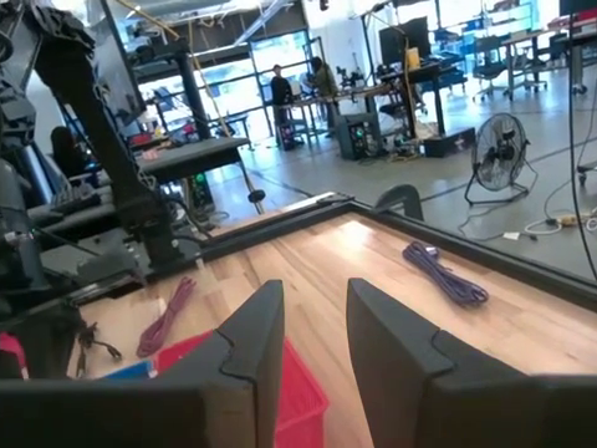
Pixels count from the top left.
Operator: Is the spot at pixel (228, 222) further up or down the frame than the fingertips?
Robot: up
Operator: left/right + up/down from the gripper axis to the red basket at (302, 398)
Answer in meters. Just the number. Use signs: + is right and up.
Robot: (0.006, -0.148)
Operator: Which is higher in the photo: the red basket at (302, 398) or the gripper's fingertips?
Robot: the gripper's fingertips
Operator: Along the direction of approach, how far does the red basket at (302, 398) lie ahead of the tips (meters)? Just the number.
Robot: 0.117
